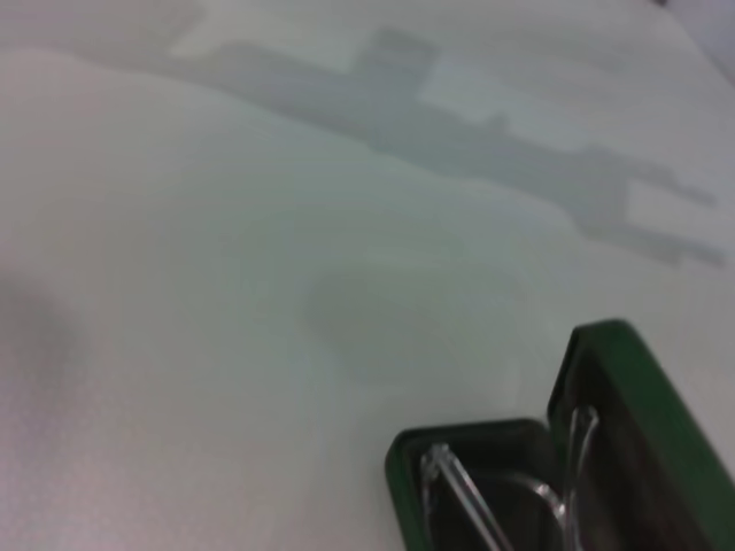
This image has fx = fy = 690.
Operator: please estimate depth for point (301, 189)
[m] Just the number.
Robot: 0.358
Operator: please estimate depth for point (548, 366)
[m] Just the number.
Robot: 0.313
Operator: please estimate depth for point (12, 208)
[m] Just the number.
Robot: 0.305
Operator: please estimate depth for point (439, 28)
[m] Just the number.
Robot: 0.509
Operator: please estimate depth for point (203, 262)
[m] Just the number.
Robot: 0.310
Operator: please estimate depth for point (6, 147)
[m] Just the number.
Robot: 0.327
